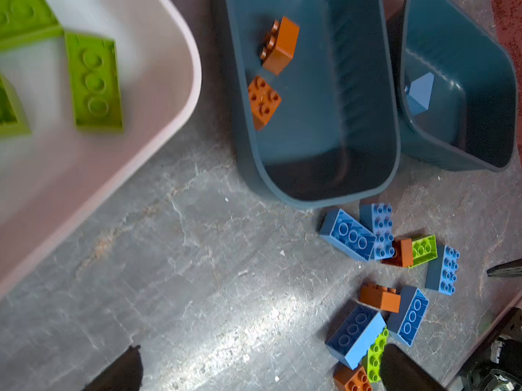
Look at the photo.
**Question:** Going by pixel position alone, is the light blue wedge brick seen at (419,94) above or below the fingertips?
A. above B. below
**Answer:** A

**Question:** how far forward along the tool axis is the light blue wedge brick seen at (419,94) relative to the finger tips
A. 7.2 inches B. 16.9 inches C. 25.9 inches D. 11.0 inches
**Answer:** D

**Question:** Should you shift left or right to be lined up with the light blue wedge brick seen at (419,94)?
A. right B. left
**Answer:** A

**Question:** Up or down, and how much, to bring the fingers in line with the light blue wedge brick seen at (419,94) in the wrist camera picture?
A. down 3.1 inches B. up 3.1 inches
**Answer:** B

